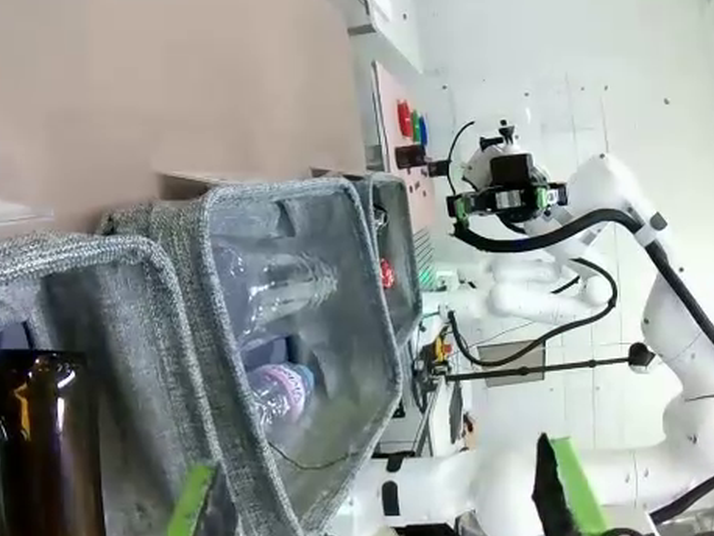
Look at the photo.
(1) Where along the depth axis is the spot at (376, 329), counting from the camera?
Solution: 56.4 cm
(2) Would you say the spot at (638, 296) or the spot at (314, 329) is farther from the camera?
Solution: the spot at (638, 296)
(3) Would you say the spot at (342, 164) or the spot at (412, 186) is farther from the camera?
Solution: the spot at (412, 186)
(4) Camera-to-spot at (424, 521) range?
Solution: 83.4 cm
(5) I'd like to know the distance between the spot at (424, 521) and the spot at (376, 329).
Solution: 44.4 cm
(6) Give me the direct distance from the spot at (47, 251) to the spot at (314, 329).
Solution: 40.4 cm
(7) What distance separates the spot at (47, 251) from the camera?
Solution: 18.6 cm
